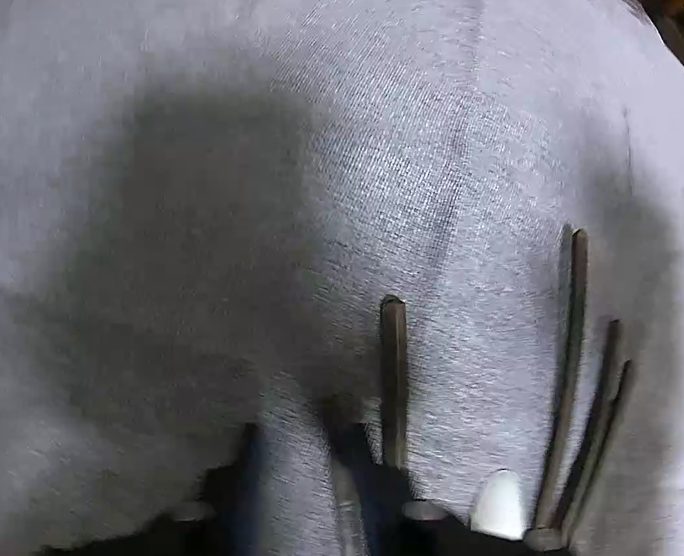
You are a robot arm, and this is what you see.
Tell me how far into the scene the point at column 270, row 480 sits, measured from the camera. around 99 mm
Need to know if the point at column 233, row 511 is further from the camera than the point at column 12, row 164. no
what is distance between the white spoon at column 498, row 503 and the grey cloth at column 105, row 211 around 155 mm
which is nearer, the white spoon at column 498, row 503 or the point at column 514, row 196 the white spoon at column 498, row 503
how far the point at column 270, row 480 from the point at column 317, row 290 around 55 mm
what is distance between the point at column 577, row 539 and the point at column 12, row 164 around 253 mm
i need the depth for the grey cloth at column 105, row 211 around 104 mm
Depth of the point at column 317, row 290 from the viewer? around 112 mm
